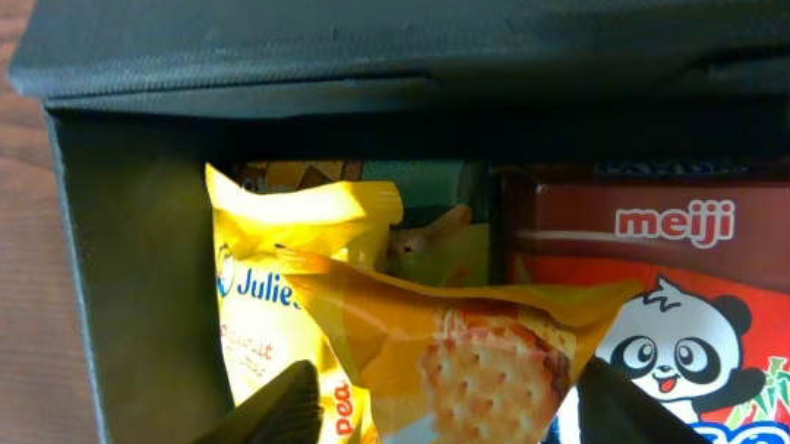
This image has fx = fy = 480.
Question: If a hand at the photo's centre retreats from the Hello Panda box seen at (704,227), does it go left or right?
Answer: left

Question: To put the Hello Panda box seen at (704,227) at the image centre by turning the camera, should the camera turn right or left?
Answer: right

